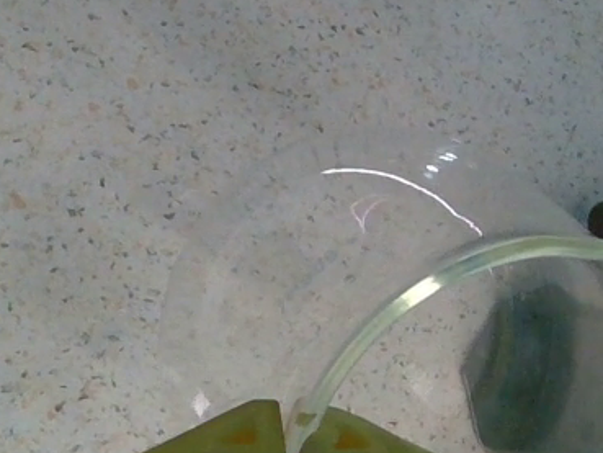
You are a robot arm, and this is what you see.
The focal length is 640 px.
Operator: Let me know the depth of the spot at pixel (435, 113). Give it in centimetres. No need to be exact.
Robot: 29 centimetres
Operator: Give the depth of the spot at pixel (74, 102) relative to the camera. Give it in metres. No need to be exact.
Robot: 0.23 metres
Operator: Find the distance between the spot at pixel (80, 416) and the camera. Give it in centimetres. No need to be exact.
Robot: 24 centimetres
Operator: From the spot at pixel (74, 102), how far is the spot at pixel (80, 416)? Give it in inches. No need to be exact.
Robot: 5 inches
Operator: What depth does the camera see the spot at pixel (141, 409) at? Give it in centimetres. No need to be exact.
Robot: 25 centimetres
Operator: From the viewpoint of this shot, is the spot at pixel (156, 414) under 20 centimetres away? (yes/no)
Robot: no
